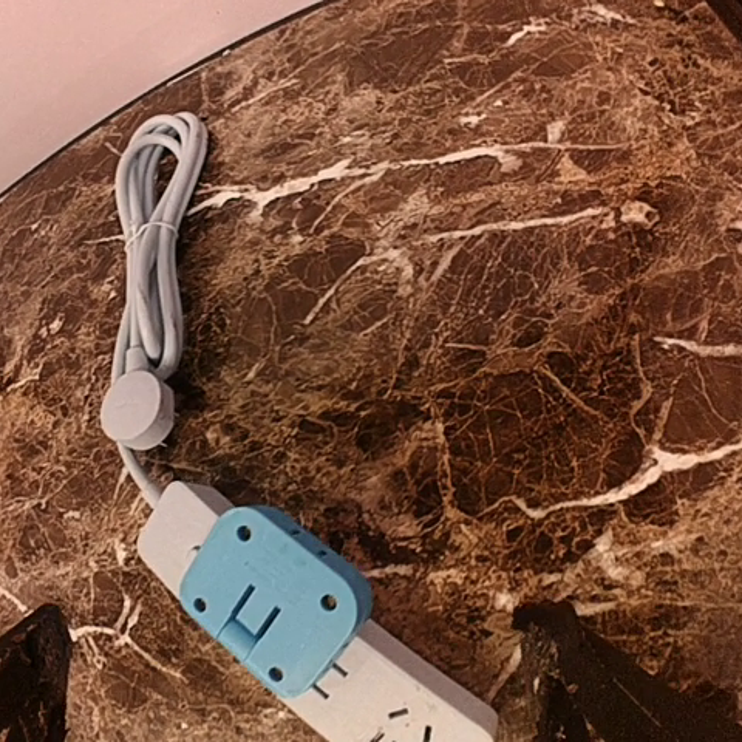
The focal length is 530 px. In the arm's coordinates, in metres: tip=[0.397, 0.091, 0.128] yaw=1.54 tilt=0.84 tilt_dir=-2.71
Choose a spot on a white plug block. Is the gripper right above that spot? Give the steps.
White plug block: pixel (382, 694)
Spot straight below the gripper: (429, 577)
Error right in the picture ~ -0.011 m
Error up in the picture ~ -0.041 m
Picture right, in the arm's axes = (cos(yaw), sin(yaw)) = (cos(1.54), sin(1.54)) = (0.031, 1.000)
Picture up, in the arm's axes = (-sin(yaw), cos(yaw)) = (-1.000, 0.031)
Move = error right * picture right + error up * picture up = -0.011 * (0.031, 1.000) + (-0.041) * (-1.000, 0.031) = (0.041, -0.012) m
Target = tip + move = (0.397, 0.091) + (0.041, -0.012) = (0.438, 0.079) m
Distance to move = sqrt(0.041**2 + (-0.012)**2) = 0.043 m
Lined up (within 0.02 m)? 0.043 >= 0.02, so no
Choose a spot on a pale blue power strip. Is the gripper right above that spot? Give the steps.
Pale blue power strip: pixel (275, 595)
Spot straight below the gripper: (429, 577)
Error right in the picture ~ -0.044 m
Error up in the picture ~ -0.002 m
Picture right, in the arm's axes = (cos(yaw), sin(yaw)) = (cos(1.54), sin(1.54)) = (0.031, 1.000)
Picture up, in the arm's axes = (-sin(yaw), cos(yaw)) = (-1.000, 0.031)
Move = error right * picture right + error up * picture up = -0.044 * (0.031, 1.000) + (-0.002) * (-1.000, 0.031) = (0.001, -0.044) m
Target = tip + move = (0.397, 0.091) + (0.001, -0.044) = (0.398, 0.047) m
Distance to move = sqrt(0.001**2 + (-0.044)**2) = 0.044 m
Lined up (within 0.02 m)? 0.044 >= 0.02, so no
